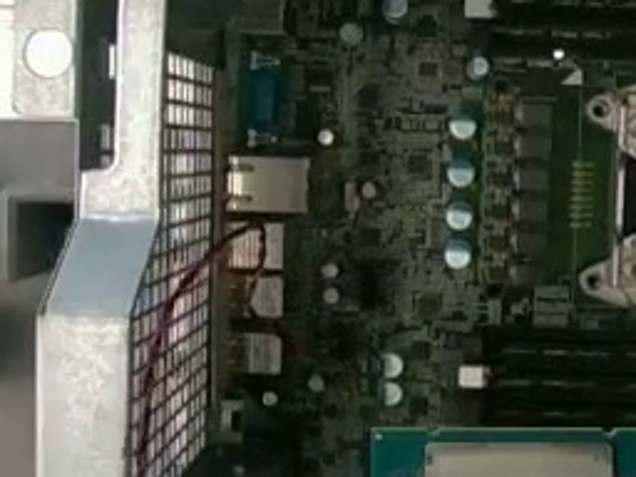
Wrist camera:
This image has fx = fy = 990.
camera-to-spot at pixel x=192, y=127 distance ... 269 millimetres
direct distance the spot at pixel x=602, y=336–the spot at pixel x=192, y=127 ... 148 millimetres
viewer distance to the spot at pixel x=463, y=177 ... 310 millimetres
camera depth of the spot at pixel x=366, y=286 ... 326 millimetres
